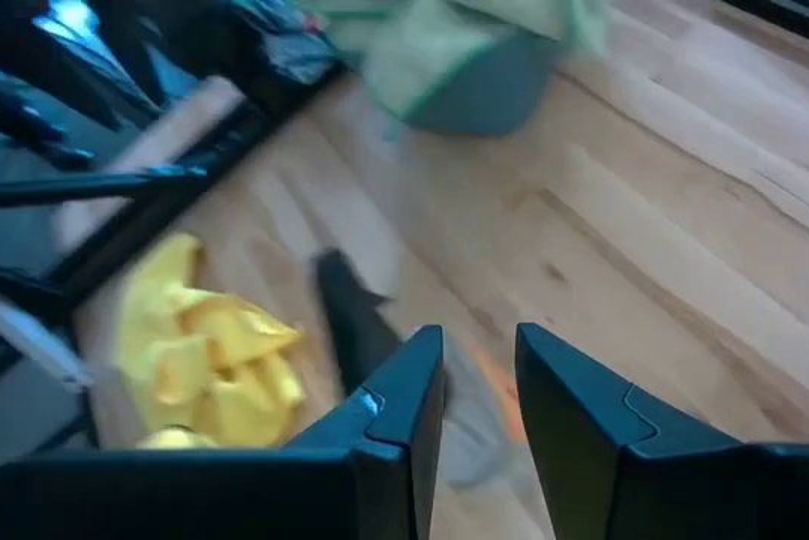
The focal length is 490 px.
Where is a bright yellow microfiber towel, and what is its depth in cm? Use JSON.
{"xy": [214, 383], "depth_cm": 43.5}
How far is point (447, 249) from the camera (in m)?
0.440
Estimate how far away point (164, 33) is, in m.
0.456
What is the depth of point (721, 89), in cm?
39.9
